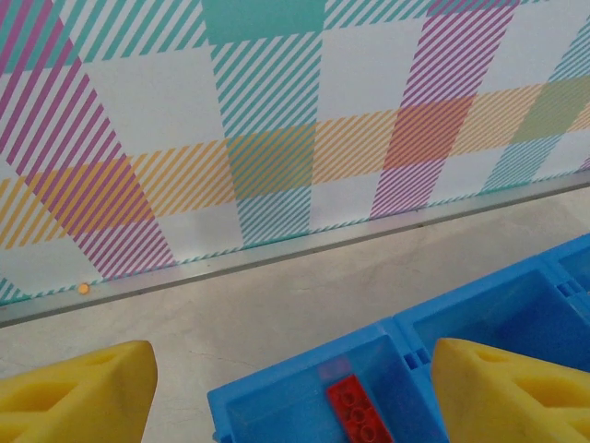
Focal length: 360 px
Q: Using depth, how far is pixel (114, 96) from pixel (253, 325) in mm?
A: About 260 millimeters.
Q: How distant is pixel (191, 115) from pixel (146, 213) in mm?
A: About 128 millimeters.
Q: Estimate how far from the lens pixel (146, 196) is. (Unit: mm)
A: About 358 millimeters.
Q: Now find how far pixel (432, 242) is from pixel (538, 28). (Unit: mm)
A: About 248 millimeters.
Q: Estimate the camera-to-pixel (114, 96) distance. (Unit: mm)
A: About 270 millimeters.
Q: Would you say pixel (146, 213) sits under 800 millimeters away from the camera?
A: Yes.
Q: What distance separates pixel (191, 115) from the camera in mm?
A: About 302 millimeters.
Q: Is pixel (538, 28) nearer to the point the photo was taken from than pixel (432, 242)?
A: Yes.
